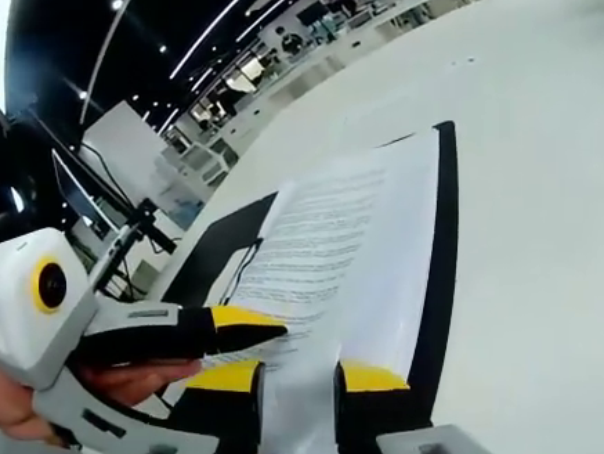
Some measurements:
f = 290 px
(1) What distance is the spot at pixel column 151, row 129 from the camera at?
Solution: 4.3 metres
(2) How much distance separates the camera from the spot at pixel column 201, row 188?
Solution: 3.5 metres
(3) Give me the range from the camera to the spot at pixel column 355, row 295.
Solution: 0.2 metres
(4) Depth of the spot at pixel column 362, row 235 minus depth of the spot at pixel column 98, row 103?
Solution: -3.6 metres
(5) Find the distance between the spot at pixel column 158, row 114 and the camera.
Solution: 5.0 metres
